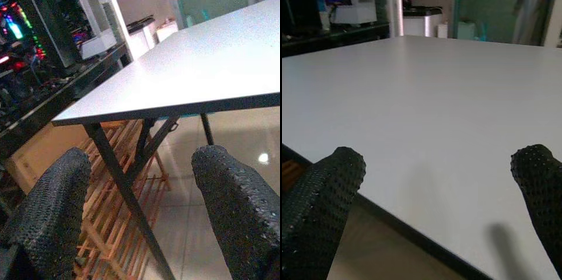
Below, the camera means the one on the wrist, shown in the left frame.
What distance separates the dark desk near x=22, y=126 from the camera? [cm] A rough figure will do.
79 cm
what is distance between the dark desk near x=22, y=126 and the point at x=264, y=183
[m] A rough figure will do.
0.85 m
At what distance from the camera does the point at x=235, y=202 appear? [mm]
72 mm
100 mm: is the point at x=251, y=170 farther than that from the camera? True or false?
False
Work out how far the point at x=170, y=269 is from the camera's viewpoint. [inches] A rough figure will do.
32 in
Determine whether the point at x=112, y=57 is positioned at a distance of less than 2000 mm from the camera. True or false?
True
